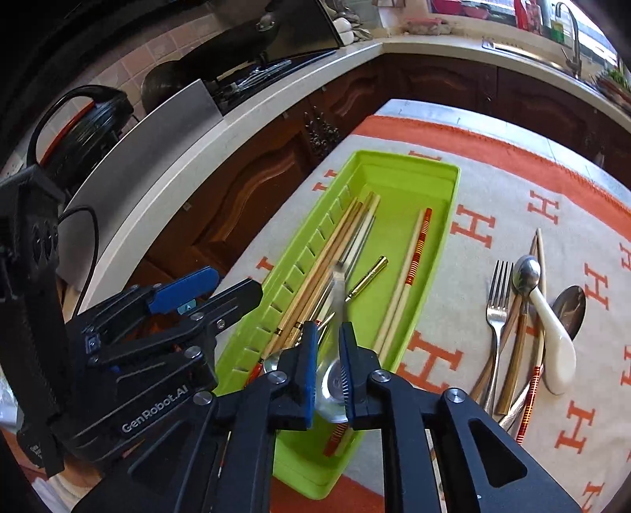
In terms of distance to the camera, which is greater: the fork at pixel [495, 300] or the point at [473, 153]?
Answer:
the point at [473, 153]
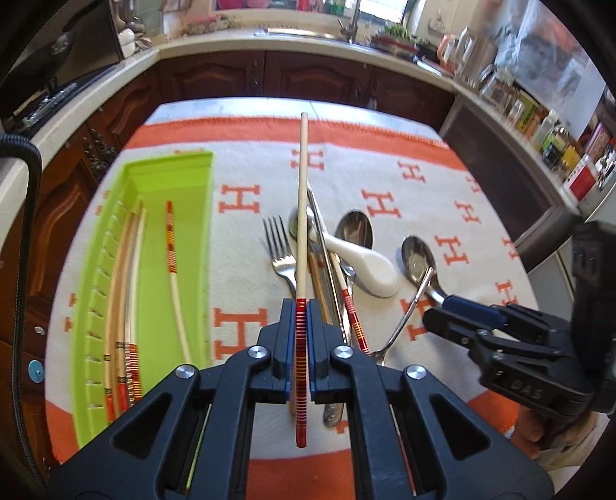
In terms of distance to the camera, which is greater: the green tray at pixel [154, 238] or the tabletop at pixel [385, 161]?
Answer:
the tabletop
